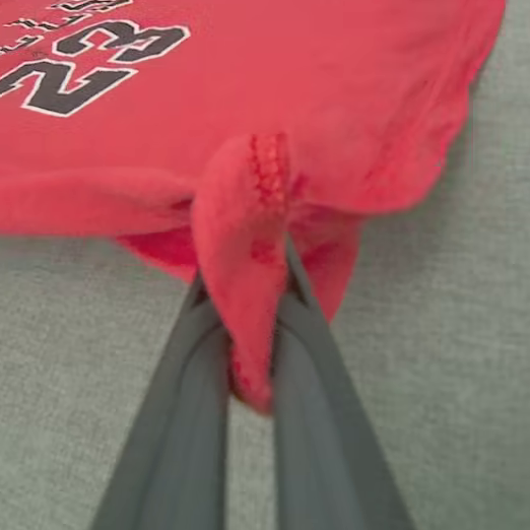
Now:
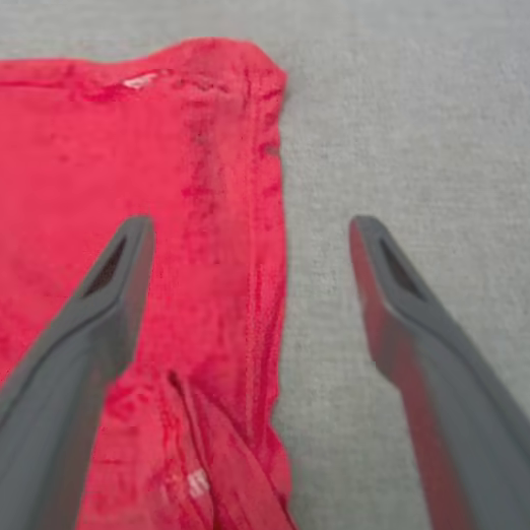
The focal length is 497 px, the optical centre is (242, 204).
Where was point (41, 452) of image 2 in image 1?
on the gripper
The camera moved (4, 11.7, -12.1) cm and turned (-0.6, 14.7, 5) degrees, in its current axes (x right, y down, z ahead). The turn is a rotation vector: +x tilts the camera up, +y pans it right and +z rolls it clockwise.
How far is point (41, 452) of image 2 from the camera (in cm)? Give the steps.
Match in image 1: it moves with the camera, so can't triangulate
Depth by eye ~ 6.1 cm
